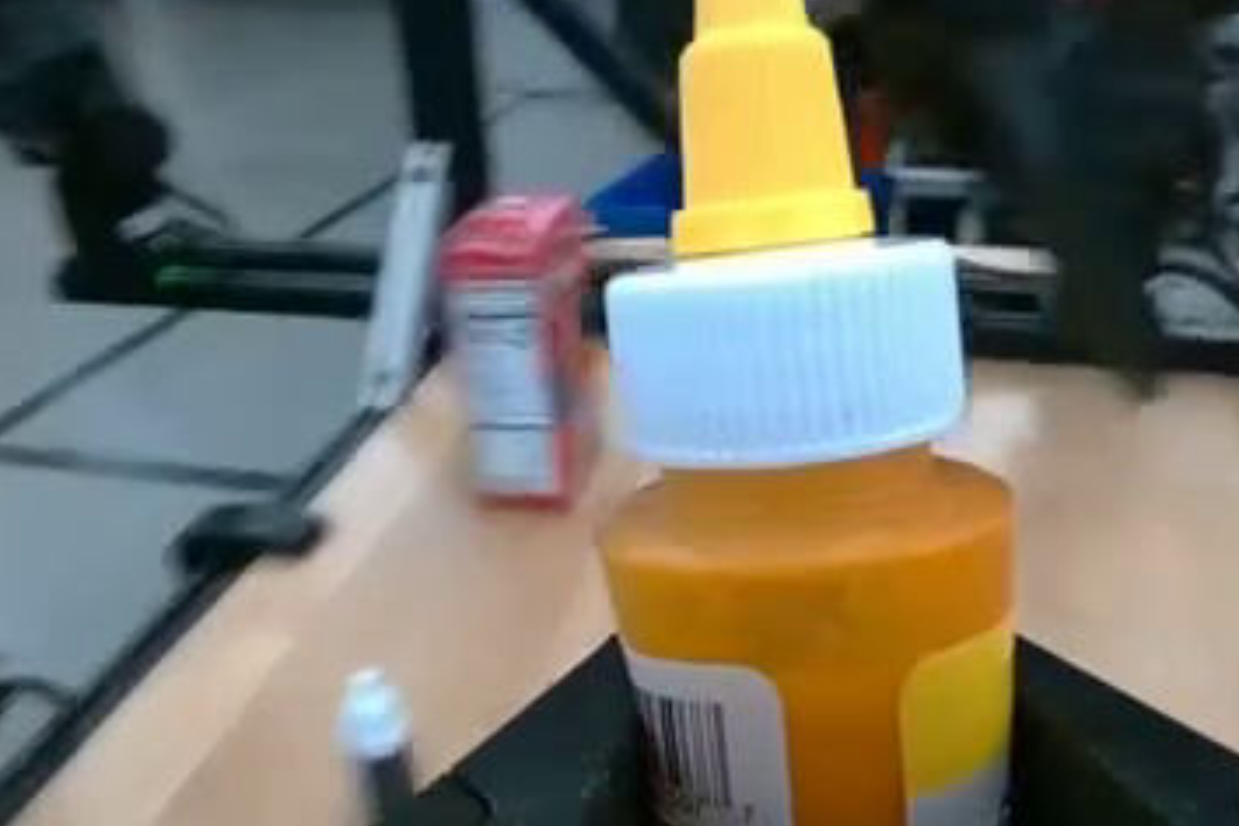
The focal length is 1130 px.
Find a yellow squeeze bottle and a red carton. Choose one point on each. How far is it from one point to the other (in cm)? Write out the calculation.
Yellow squeeze bottle: pixel (806, 558), depth: about 7.7 cm
Red carton: pixel (519, 236), depth: about 44.3 cm
Offset across the image: about 12.7 cm
Depth offset = 44.3 - 7.7 = 36.6 cm
Total distance = sqrt(offset across the image^2 + depth offset^2) = sqrt(12.7^2 + 36.6^2) = 38.7 cm
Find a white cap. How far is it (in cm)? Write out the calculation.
Location: (789, 348)
Opposite edges: (615, 375), (960, 337)
Span in the image = sqrt((960 - 615)^2 + (375 - 337)^2) = 347 px
True span: about 2.6 cm
Depth = focal length * true span / span in the image = 1130 * 2.6 / 347 = 8.5 cm
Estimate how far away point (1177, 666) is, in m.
0.398
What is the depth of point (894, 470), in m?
0.082
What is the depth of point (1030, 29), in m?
0.169
